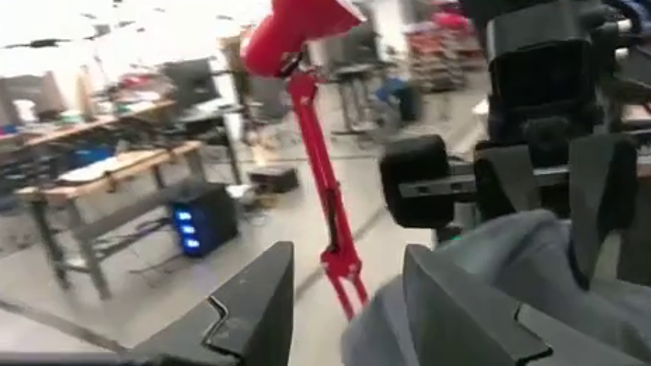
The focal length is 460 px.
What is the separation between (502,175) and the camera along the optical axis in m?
0.242

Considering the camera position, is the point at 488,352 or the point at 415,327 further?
the point at 415,327

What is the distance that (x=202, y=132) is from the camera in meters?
4.280

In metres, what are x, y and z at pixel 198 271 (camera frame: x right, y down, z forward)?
(-0.947, 0.657, 3.333)

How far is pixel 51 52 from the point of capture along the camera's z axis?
401.4cm

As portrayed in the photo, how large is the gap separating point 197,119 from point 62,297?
1.888 meters

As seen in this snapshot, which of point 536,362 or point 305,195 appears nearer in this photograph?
point 536,362

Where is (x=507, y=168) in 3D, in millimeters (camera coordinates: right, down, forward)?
(95, -7, 241)

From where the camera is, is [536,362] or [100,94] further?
[100,94]

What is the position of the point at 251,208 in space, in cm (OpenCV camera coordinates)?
(-71.5, 24.5, 437.0)

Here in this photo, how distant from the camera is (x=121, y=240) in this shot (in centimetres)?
347.3

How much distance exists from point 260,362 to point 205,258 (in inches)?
142.78

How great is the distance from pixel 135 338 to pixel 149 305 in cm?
35.8

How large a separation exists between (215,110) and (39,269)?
7.117 feet

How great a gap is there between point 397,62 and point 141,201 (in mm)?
3575

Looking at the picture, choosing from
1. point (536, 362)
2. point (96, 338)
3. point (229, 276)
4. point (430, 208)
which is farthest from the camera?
point (229, 276)

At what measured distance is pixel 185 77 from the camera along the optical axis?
14.054 ft

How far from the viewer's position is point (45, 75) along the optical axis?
402.3cm

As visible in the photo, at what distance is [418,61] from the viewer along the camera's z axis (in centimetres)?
569.3

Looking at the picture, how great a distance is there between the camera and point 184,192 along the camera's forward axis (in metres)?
3.620

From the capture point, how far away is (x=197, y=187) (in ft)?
12.101

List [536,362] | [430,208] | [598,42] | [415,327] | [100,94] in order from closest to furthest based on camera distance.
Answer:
1. [536,362]
2. [415,327]
3. [598,42]
4. [430,208]
5. [100,94]

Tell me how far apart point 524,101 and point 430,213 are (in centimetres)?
8.3
